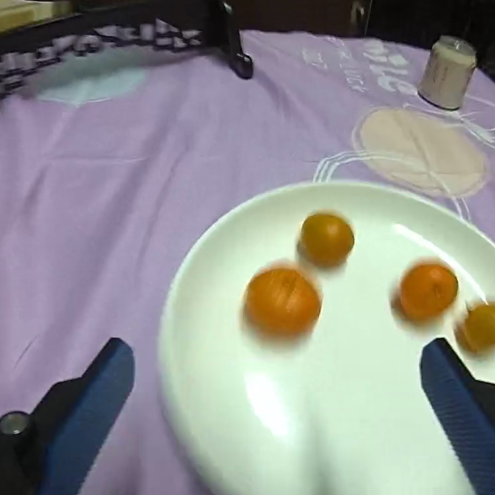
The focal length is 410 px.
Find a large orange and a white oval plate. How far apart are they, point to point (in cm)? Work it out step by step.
Large orange: at (282, 304), depth ~ 22.3 cm
White oval plate: at (361, 446), depth ~ 20.1 cm
Gap in the image plane ~ 9.1 cm
Depth gap = 22.3 - 20.1 = 2.2 cm
Straight-line distance = sqrt(gap in the image plane**2 + depth gap**2) = sqrt(9.1**2 + 2.2**2) = 9.4 cm
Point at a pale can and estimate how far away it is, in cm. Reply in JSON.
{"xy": [448, 81], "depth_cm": 47.5}
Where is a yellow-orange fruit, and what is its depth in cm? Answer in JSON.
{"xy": [488, 327], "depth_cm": 23.0}
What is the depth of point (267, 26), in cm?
107.7
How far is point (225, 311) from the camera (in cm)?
24.4
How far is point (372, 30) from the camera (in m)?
1.06
